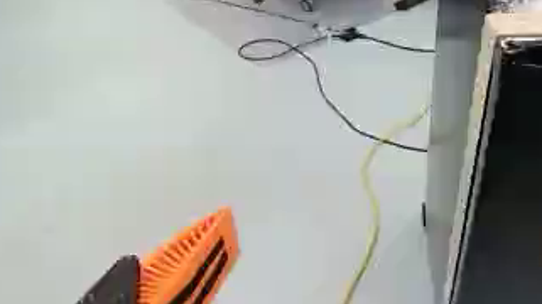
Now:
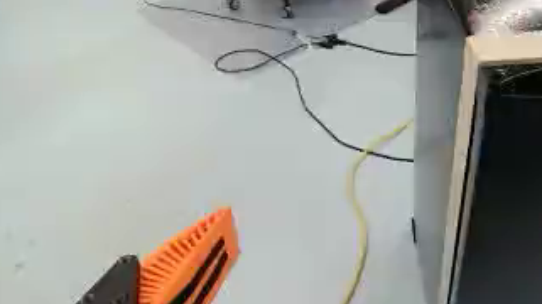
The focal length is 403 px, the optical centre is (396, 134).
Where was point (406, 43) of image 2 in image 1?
[424, 39]
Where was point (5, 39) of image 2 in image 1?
[39, 20]
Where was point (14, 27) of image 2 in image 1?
[47, 10]
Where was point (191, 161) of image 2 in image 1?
[213, 141]
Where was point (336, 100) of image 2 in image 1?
[354, 90]
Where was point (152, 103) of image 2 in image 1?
[178, 86]
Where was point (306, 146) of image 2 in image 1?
[323, 132]
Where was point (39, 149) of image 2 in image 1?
[70, 123]
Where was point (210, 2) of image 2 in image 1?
out of view
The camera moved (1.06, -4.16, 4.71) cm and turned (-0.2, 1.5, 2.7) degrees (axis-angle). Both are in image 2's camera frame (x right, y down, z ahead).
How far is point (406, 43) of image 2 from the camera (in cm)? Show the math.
In image 1: (424, 39)
Lens distortion: small
Without the rotation = (424, 39) rotated by (0.2, -1.5, -2.7) degrees = (409, 37)
Disparity in y = 37 - 43 = -6 px, too small to triangulate
Estimated depth: about 204.0 cm
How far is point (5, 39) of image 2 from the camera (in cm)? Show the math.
In image 1: (39, 20)
Lens distortion: too large to triangulate
Estimated depth: about 214.0 cm
